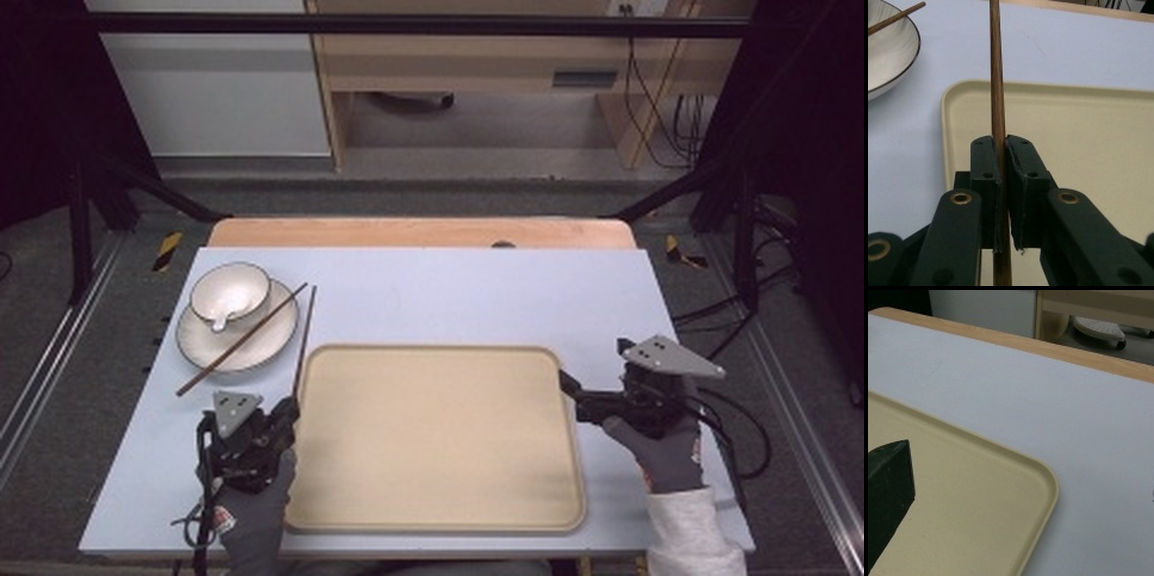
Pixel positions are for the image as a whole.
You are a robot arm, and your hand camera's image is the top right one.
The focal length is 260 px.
Between the beige tray @ column 1101, row 143 and the point at column 1147, row 76, the one lying at greater depth is the point at column 1147, row 76.
The point at column 984, row 27 appears at a camera distance of 336 millimeters.
The point at column 890, row 217 appears at a camera distance of 150 millimeters.
